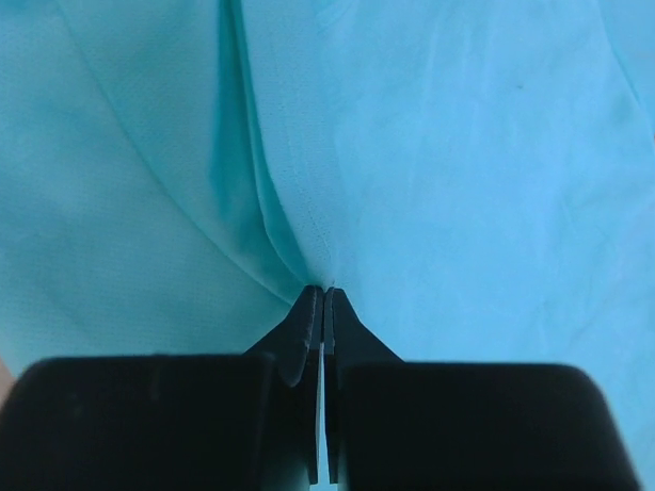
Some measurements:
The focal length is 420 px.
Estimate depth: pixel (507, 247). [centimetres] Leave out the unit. 23.2
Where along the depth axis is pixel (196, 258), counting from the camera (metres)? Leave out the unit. 0.151
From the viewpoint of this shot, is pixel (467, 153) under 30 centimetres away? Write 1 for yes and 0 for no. 1
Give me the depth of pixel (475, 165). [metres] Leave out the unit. 0.214
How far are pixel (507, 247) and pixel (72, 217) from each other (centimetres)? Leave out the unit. 20.7
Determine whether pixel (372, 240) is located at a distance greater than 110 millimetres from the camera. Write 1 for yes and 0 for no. 1
